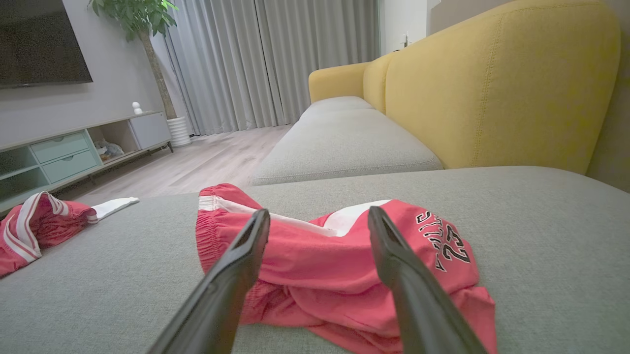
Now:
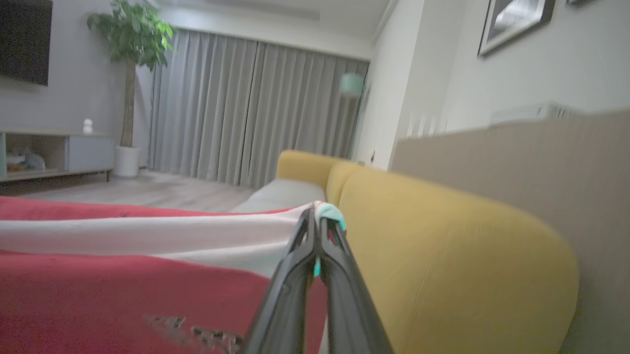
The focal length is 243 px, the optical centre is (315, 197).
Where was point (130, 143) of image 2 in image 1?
[174, 115]
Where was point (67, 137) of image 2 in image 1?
[128, 120]
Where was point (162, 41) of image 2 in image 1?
[161, 1]
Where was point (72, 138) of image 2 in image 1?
[132, 120]
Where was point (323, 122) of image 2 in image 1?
[341, 30]
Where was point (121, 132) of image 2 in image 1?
[164, 106]
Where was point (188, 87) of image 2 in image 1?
[199, 42]
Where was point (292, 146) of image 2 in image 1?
[317, 68]
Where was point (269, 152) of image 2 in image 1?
[296, 84]
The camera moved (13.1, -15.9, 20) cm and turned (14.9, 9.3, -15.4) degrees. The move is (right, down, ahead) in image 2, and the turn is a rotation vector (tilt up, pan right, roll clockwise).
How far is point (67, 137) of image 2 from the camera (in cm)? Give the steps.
In image 1: (128, 120)
Lens distortion: too large to triangulate
Depth ≈ 201.1 cm
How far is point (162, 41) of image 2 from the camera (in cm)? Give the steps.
In image 1: (161, 1)
Lens distortion: too large to triangulate
Depth ≈ 273.3 cm
